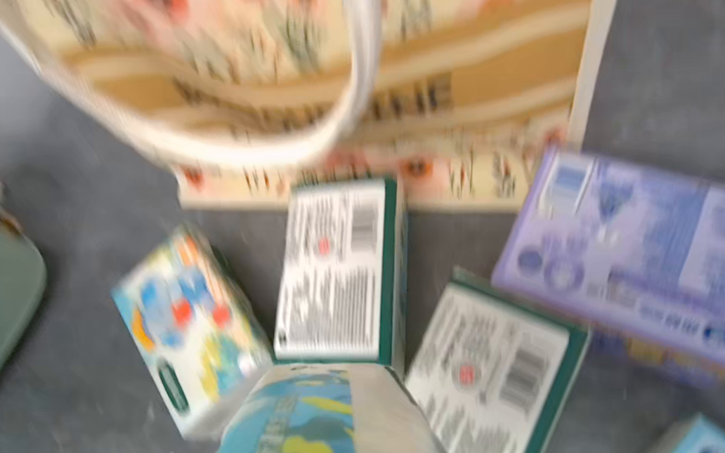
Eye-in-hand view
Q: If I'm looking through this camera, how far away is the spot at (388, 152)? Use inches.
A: I'd say 14.2 in.
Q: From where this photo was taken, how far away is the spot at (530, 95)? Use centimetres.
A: It's roughly 29.9 cm from the lens.
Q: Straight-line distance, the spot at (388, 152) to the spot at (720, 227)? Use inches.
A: roughly 8.1 in
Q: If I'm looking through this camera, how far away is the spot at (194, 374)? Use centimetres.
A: It's about 33.4 cm away.
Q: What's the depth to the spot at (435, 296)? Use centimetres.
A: It's roughly 37.5 cm from the lens.
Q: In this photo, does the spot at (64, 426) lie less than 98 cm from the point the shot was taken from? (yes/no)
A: Yes
